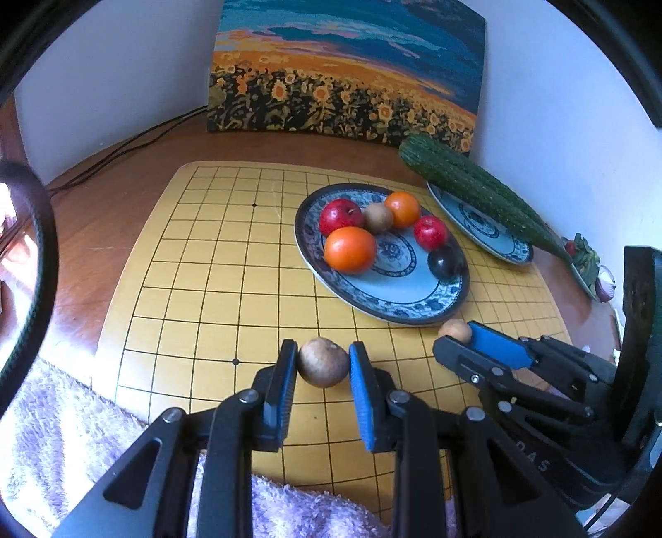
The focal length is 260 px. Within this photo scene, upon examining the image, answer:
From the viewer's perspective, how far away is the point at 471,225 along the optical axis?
0.263 meters

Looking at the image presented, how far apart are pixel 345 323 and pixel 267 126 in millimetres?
313

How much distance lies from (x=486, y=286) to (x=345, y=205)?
0.160 meters

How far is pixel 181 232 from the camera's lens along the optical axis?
17.2 cm

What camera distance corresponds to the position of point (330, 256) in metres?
0.159

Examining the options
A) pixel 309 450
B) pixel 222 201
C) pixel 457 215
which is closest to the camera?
pixel 309 450

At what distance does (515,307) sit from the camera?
0.666 feet

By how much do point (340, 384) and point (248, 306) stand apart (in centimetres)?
7.1

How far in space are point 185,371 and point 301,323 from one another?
7.4cm

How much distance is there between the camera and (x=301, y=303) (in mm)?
158

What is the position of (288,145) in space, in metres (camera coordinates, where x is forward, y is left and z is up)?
(0.299, 0.044, 0.178)

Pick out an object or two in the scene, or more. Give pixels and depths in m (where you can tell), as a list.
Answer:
- round brown fruit (324, 362): 0.108 m
- purple towel (62, 414)
- yellow grid board (215, 290): 0.150 m

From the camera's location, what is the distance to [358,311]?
0.163 metres

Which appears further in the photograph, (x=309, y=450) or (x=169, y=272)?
(x=169, y=272)

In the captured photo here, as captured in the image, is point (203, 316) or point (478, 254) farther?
point (478, 254)

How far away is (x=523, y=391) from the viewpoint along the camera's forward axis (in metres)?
0.081

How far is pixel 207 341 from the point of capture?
130mm

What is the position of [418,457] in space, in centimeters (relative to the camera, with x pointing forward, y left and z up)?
(4.8, -2.4, -4.4)
